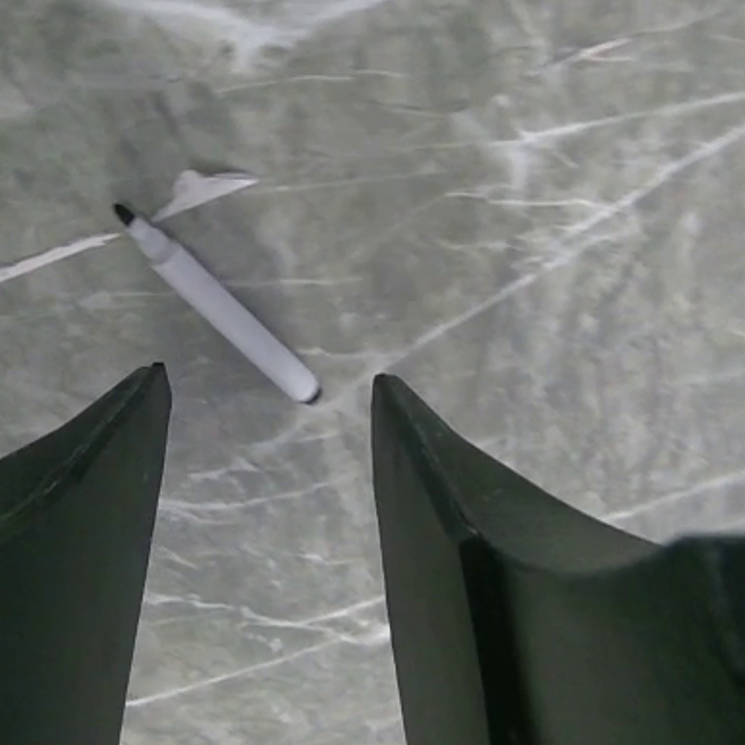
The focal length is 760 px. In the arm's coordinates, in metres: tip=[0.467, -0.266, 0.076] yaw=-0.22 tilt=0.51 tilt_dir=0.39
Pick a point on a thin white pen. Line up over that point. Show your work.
Thin white pen: at (168, 255)
Spot straight below the gripper: (182, 247)
Offset right in the picture: about -0.004 m
Offset up in the picture: about -0.002 m
Picture right, in the arm's axes = (cos(yaw), sin(yaw)) = (cos(-0.22), sin(-0.22)) = (0.976, -0.218)
Picture up, in the arm's axes = (-sin(yaw), cos(yaw)) = (0.218, 0.976)
Move = offset right * picture right + offset up * picture up = -0.004 * (0.976, -0.218) + (-0.002) * (0.218, 0.976) = (-0.004, -0.001) m
Goal = tip + move = (0.467, -0.266) + (-0.004, -0.001) = (0.463, -0.267) m
Length of the move = sqrt((-0.004)^2 + (-0.001)^2) = 0.004 m
Already lined up (within 0.02 m)? 0.004 < 0.02, so yes
